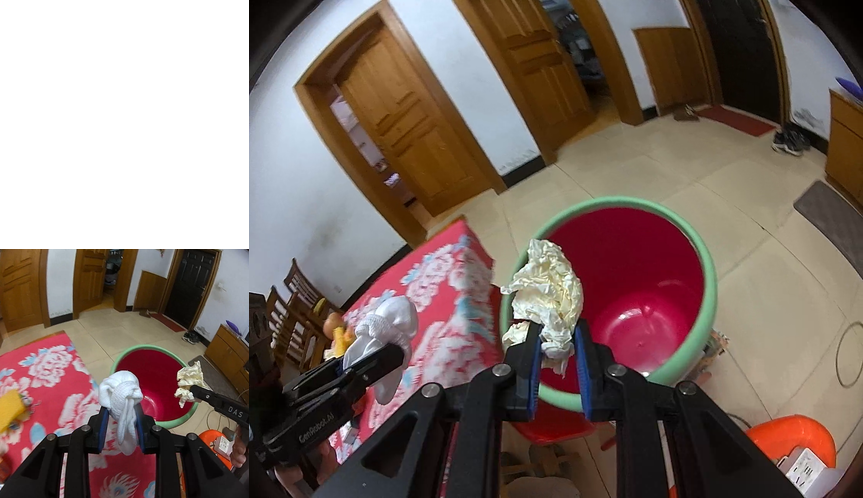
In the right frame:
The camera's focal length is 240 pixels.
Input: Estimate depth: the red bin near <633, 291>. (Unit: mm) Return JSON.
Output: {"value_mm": 425}
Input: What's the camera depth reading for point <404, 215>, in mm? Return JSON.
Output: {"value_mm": 1705}
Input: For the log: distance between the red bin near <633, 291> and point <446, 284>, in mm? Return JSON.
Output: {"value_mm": 322}
